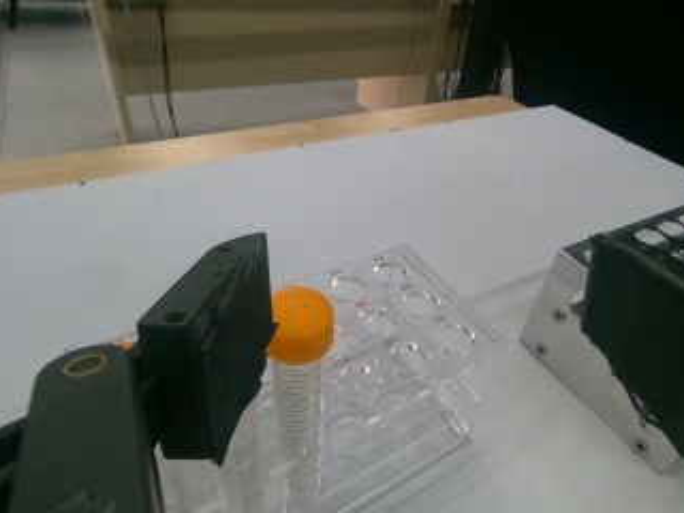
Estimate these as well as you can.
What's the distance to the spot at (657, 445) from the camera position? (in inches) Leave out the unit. 8.5
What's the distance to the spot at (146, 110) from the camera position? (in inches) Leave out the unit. 63.0
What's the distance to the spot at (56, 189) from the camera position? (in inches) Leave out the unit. 15.5
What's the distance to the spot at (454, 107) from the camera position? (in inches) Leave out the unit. 25.9
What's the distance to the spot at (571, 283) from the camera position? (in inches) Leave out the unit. 9.4
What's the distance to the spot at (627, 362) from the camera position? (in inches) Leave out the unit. 3.4
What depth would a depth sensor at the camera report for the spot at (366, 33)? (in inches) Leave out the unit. 64.0
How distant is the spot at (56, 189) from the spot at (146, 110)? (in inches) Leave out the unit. 53.2
